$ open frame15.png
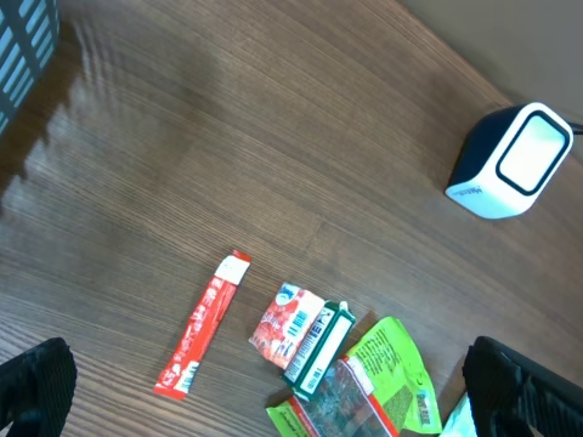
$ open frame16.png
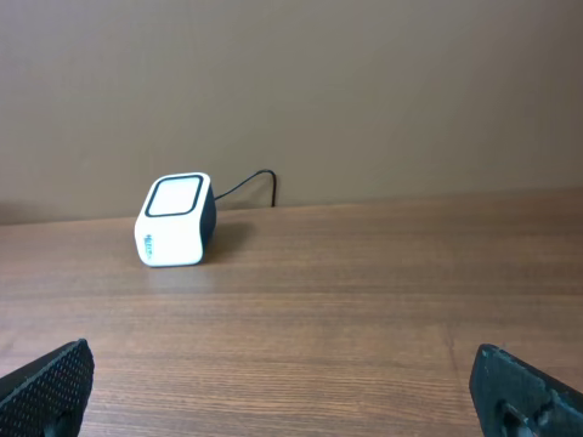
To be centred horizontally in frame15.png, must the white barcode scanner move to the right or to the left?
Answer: Left.
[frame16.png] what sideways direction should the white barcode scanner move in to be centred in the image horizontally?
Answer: Right.
